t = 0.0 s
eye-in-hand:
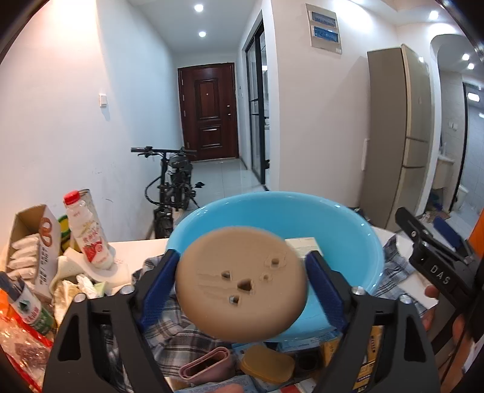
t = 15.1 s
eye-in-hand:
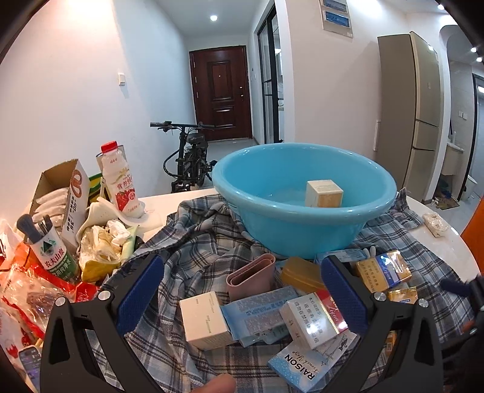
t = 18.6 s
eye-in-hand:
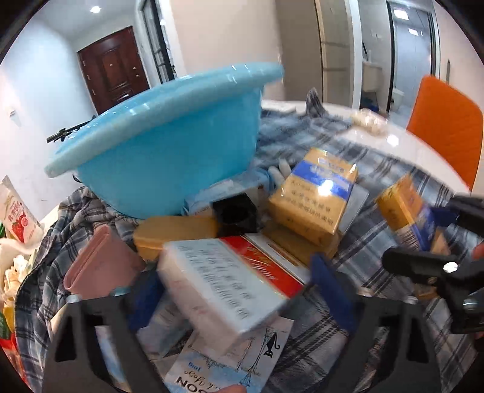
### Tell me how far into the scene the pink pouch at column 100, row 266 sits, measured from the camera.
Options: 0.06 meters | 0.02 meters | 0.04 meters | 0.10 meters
0.10 meters

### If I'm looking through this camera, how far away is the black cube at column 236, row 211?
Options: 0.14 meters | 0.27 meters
0.14 meters

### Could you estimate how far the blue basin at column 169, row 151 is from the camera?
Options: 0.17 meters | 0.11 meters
0.11 meters

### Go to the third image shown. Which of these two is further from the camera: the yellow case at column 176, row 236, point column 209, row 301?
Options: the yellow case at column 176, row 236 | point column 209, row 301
the yellow case at column 176, row 236

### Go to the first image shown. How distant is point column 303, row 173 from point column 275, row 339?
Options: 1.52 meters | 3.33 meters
1.52 meters

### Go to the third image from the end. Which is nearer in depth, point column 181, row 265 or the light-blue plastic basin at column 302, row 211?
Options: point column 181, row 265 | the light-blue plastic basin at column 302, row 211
point column 181, row 265

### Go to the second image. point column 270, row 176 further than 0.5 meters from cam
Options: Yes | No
No

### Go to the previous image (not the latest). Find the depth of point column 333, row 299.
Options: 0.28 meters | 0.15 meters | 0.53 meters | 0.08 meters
0.08 meters

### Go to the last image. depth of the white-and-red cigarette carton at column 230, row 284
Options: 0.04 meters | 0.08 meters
0.08 meters

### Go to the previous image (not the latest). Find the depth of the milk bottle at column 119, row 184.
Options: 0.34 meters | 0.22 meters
0.34 meters

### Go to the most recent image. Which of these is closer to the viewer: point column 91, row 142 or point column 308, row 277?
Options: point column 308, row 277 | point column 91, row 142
point column 91, row 142

